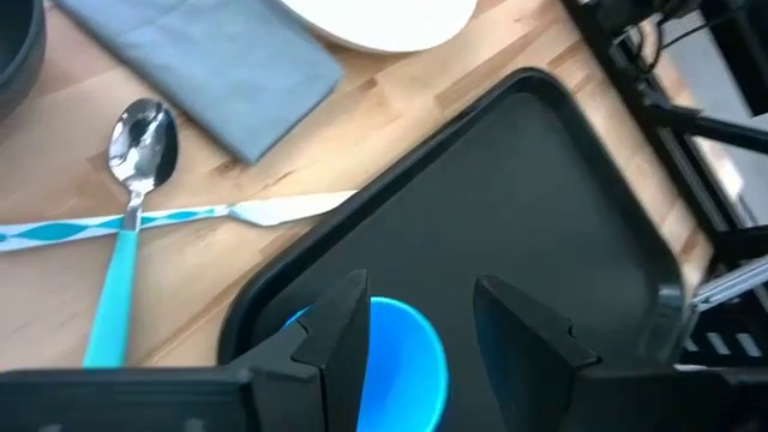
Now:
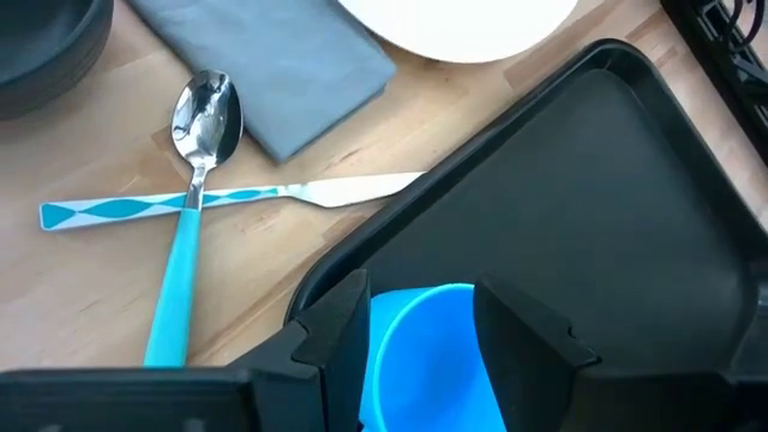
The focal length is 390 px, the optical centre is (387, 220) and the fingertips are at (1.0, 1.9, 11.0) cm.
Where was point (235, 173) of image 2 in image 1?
[173, 195]
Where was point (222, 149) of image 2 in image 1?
[159, 173]
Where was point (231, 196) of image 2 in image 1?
[168, 217]
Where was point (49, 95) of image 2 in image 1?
out of view
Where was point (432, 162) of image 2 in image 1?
[365, 180]
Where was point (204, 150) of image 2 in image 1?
[142, 174]
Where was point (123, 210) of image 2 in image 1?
[58, 233]
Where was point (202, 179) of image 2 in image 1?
[139, 201]
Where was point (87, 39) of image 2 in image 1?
[26, 68]
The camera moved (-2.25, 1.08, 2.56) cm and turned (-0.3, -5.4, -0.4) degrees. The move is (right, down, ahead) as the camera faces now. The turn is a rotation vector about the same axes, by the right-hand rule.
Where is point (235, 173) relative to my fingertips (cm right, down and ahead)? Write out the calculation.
Same point in image 1: (173, 195)
Lens distortion: small
Corrected for the turn = (173, 195) rotated by (0.3, 5.4, 0.4) degrees = (219, 193)
Shift in y = 193 - 173 = 20 px
Pixels from centre = 193 - 220 = -27 px
Depth = (focal length * move down - pixels from centre * move ahead) / shift = (390 * 1.08 - (-27) * 2.56) / 20 = (421.2 - (-69.12)) / 20 = 490.32 / 20 = 24.5 cm
Right of the camera = (x - centre x) * depth / focal length = (235 - 387) * 24.5 / 390 = -9.5 cm
Down from the camera = (y - centre y) * depth / focal length = (173 - 220) * 24.5 / 390 = -3.0 cm
Offset = (right, down, depth) - fingertips = (-9.5, -3.0, 24.5) - (1.0, 1.9, 11.0) = (-10.5, -4.9, 13.5) cm
Would the fingertips close on that exact spot? no
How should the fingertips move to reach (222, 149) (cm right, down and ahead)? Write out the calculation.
Same point in image 1: (159, 173)
Lens distortion: small
Corrected for the turn = (159, 173) rotated by (0.3, 5.4, 0.4) degrees = (206, 172)
Shift in y = 172 - 149 = 23 px
Pixels from centre = 172 - 220 = -48 px
Depth = (focal length * move down - pixels from centre * move ahead) / shift = (390 * 1.08 - (-48) * 2.56) / 23 = (421.2 - (-122.88)) / 23 = 544.08 / 23 = 23.7 cm
Right of the camera = (x - centre x) * depth / focal length = (222 - 387) * 23.7 / 390 = -10.0 cm
Down from the camera = (y - centre y) * depth / focal length = (149 - 220) * 23.7 / 390 = -4.3 cm
Offset = (right, down, depth) - fingertips = (-10.0, -4.3, 23.7) - (1.0, 1.9, 11.0) = (-11.0, -6.2, 12.7) cm
Would the fingertips close on that exact spot? no
